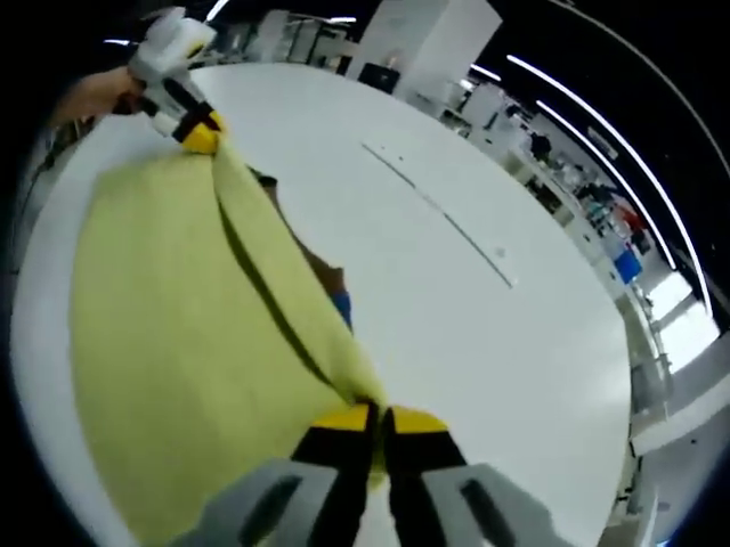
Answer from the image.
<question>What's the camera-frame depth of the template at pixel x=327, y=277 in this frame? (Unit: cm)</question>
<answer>Approximately 15.4 centimetres.</answer>
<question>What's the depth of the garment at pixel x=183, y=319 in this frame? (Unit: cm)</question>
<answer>Approximately 10.4 centimetres.</answer>
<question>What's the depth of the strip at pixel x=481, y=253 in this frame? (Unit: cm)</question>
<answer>Approximately 25.7 centimetres.</answer>
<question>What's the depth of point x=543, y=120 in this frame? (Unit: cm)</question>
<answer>Approximately 328.5 centimetres.</answer>
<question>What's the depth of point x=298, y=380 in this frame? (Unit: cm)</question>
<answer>Approximately 11.6 centimetres.</answer>
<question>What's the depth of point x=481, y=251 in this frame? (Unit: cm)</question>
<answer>Approximately 25.8 centimetres.</answer>
